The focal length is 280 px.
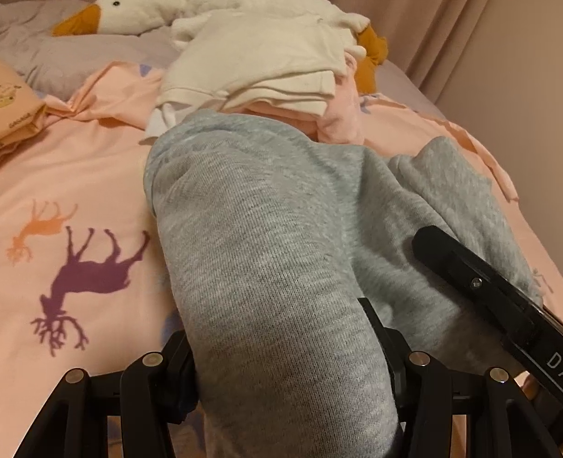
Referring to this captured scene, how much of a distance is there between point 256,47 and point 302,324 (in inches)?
13.30

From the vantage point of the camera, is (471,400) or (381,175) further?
(381,175)

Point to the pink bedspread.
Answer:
(37, 192)

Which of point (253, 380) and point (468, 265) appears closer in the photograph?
point (253, 380)

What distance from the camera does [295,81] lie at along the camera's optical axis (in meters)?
0.292

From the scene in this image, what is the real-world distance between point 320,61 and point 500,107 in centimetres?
122.5

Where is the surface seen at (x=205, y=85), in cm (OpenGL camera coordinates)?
(-9.0, 16.9, -29.6)

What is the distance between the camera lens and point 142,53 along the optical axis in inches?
14.23

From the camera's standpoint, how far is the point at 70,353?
13.7cm

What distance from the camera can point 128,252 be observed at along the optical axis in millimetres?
209

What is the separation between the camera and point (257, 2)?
0.477 metres

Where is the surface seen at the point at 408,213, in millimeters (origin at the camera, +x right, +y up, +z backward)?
(65, 8, -136)

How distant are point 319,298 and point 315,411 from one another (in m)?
0.032

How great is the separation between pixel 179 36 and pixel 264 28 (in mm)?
268

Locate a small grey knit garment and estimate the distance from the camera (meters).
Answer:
(272, 238), 0.086 meters

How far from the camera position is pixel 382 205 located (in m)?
0.144

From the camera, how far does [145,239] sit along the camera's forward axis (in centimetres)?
22.2

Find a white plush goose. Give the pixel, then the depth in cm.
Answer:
(138, 12), 44.8 cm

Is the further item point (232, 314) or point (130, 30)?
point (130, 30)

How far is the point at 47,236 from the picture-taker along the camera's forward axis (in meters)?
0.186
